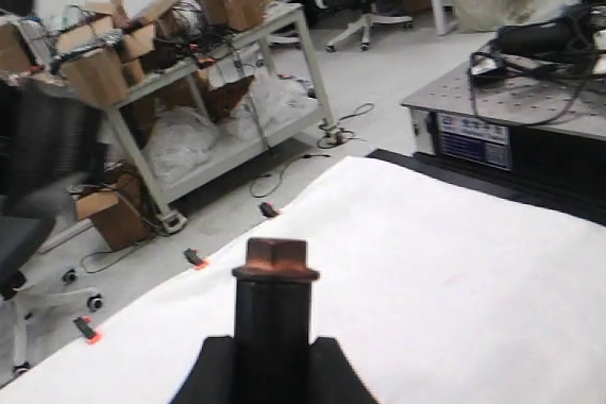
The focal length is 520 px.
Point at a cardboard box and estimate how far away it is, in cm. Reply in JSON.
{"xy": [118, 222], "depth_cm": 220.9}
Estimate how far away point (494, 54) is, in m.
0.72
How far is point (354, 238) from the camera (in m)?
0.62
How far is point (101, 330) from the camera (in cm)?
65.1
